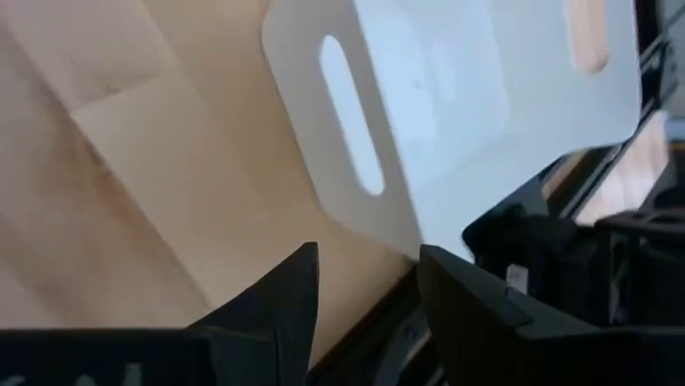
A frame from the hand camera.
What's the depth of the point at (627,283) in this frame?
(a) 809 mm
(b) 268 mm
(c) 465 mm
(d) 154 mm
d
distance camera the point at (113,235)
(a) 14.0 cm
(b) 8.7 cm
a
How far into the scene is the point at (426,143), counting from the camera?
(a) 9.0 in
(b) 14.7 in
a
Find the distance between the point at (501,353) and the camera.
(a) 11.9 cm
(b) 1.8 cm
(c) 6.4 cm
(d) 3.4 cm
c
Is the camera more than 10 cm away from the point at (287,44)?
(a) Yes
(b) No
a
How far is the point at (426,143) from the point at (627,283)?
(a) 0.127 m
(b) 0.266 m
a
